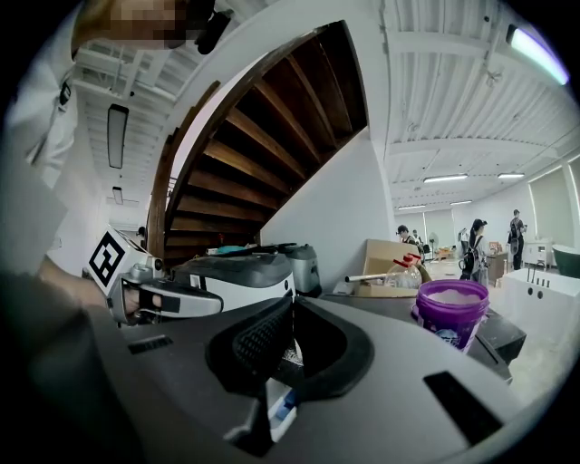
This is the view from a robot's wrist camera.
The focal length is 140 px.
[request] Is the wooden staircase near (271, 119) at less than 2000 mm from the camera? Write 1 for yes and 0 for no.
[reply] 1
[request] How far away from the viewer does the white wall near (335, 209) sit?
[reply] The white wall near (335, 209) sits about 158.5 cm away.
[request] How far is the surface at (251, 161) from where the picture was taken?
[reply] I'd say 117.6 cm.
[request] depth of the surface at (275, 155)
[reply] That's 116.6 cm.
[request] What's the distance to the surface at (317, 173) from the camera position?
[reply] Close to 166.5 cm.
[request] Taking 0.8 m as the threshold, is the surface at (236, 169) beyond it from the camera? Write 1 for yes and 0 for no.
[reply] 1
